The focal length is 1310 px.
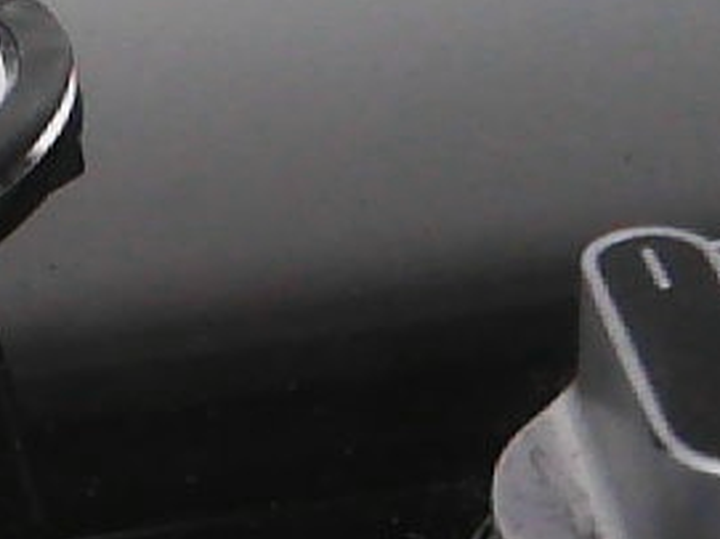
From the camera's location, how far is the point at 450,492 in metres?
0.20

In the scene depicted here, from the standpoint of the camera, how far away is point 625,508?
156 millimetres

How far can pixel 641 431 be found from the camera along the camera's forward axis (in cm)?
14.9

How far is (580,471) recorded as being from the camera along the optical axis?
16.7 centimetres

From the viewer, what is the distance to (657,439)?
0.475 feet
